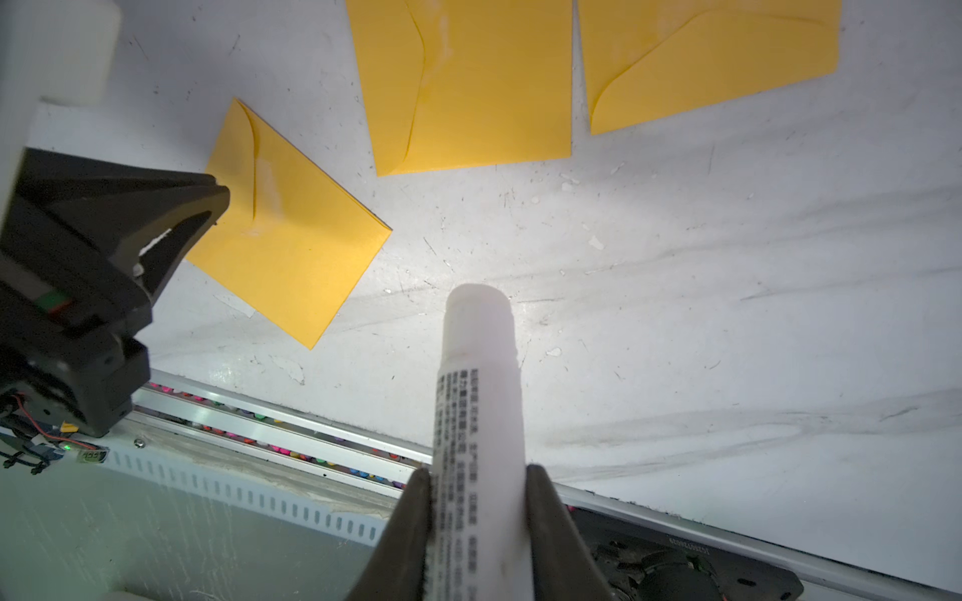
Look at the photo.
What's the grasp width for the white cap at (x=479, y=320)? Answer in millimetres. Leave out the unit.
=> 21
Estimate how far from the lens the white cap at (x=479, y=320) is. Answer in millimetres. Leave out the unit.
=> 99
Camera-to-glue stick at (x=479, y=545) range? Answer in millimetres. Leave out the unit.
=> 68
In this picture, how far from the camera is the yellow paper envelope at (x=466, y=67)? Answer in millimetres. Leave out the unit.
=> 173
